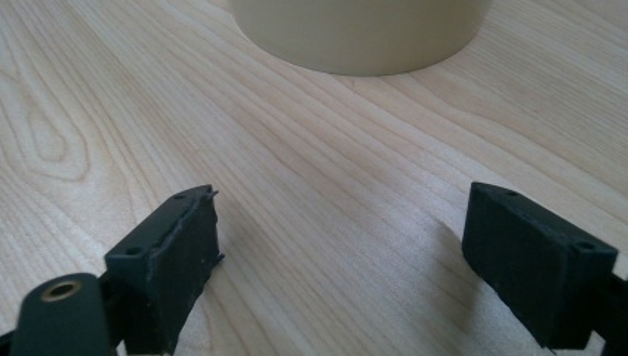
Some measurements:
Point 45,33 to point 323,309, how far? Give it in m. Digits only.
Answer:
0.181
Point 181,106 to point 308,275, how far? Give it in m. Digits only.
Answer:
0.086
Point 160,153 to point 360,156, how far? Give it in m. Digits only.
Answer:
0.075
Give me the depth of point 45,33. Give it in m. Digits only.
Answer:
0.155
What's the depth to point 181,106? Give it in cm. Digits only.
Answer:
13.2
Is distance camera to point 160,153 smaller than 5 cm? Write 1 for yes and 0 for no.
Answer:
0
